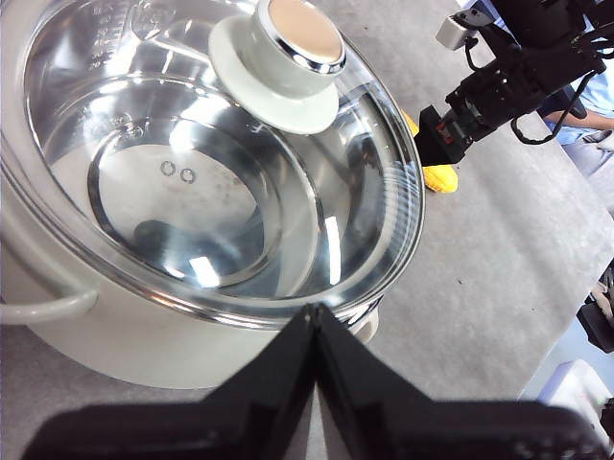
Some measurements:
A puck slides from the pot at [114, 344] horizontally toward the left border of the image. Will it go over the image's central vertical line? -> no
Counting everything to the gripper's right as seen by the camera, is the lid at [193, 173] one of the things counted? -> no
